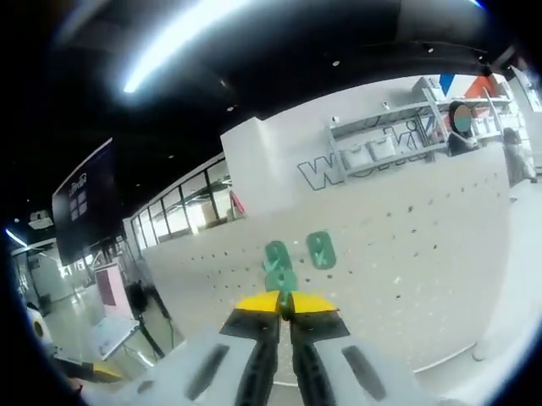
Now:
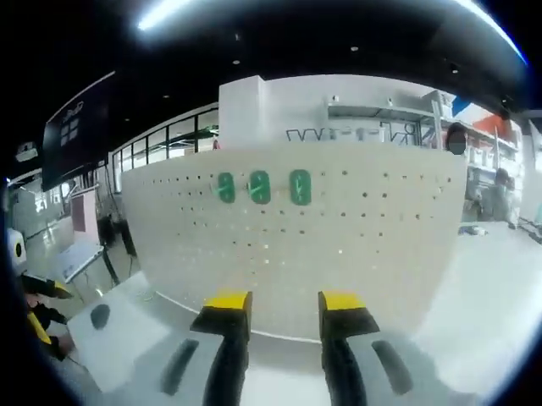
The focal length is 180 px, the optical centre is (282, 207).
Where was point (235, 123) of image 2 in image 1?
[245, 170]
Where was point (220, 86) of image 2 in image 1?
[221, 136]
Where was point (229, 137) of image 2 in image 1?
[243, 187]
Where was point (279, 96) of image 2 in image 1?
[281, 132]
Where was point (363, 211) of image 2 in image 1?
[438, 244]
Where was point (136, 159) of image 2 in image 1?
[155, 222]
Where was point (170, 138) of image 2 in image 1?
[185, 196]
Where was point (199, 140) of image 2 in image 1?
[214, 194]
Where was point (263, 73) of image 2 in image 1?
[259, 112]
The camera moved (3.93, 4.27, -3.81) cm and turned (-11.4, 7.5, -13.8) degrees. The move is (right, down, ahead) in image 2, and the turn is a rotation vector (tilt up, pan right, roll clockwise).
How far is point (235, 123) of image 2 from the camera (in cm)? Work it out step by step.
Same point in image 1: (245, 170)
Lens distortion: too large to triangulate
Depth by eye ≈ 251.1 cm
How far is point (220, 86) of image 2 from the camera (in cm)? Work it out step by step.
Same point in image 1: (221, 136)
Lens distortion: too large to triangulate
Depth by eye ≈ 241.8 cm
